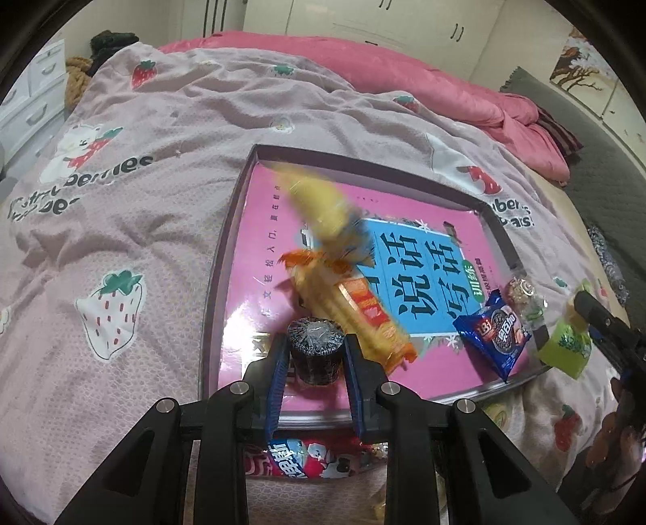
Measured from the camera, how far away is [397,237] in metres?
0.224

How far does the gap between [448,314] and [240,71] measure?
19.31 inches

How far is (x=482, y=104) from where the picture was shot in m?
0.592

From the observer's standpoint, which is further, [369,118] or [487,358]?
[369,118]

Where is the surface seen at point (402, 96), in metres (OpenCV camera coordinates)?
(0.175, -0.372, 0.396)

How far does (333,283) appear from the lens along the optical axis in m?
0.147

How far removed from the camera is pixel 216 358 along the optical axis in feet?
0.414

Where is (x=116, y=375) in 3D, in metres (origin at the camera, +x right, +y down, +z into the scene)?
(-0.123, 0.060, 0.105)

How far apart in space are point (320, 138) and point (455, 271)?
0.744 ft

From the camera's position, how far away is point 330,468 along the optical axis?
3.84 inches

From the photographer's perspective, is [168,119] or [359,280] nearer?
[359,280]

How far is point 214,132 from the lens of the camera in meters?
0.234

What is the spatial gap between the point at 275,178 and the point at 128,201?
140 millimetres

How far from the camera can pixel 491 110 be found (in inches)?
23.88

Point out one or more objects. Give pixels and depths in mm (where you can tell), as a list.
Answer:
- orange-yellow cracker pack (359, 315): 137 mm
- yellow pack (319, 206)
- pink strawberry-print blanket (121, 222): 152 mm
- tray (226, 259): 155 mm
- blue cookie packet (493, 335): 162 mm
- clear-wrapped round snack (521, 291)

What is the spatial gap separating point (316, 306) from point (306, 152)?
0.524 feet

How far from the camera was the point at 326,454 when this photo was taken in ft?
0.337

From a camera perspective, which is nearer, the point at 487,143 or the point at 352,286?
the point at 352,286
